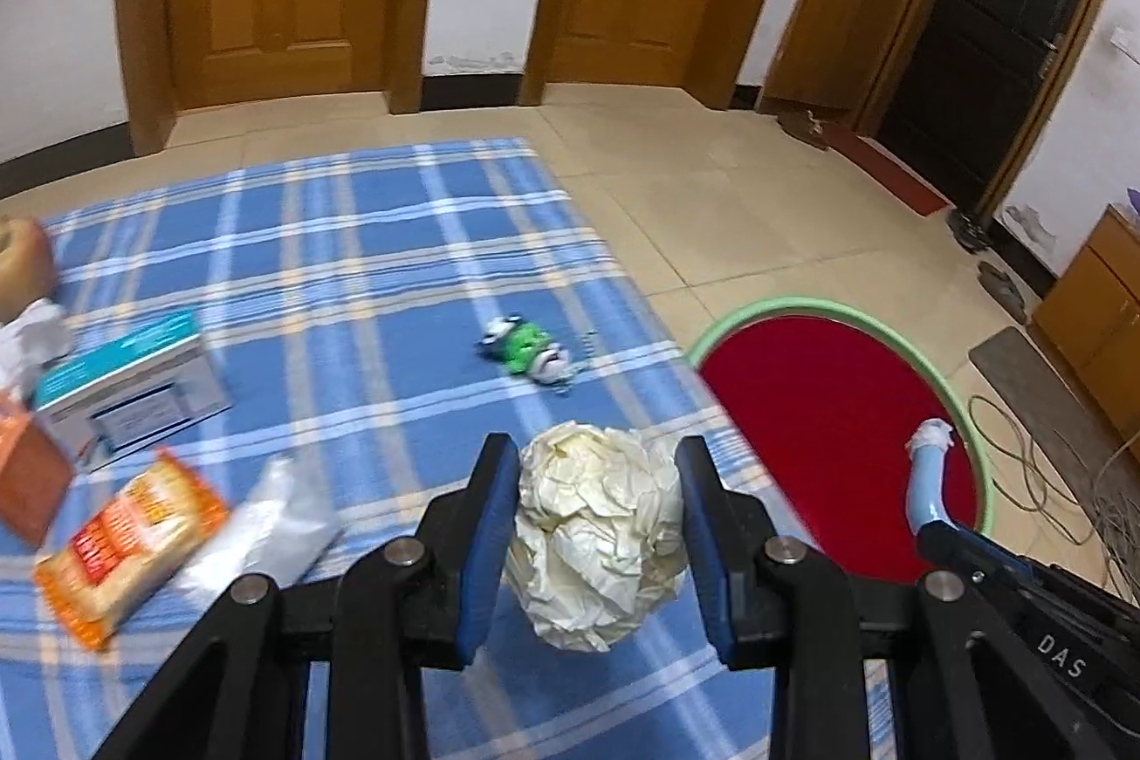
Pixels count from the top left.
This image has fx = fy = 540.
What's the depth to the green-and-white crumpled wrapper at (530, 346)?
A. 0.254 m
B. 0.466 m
A
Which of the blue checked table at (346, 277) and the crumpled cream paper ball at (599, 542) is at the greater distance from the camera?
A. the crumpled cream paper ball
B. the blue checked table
B
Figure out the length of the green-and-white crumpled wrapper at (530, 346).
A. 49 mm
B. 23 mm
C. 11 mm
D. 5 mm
A
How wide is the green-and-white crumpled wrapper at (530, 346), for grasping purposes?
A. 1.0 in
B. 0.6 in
A
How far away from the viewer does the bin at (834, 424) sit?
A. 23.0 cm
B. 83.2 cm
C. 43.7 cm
C
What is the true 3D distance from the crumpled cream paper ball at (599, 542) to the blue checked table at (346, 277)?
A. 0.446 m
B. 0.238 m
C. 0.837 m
B
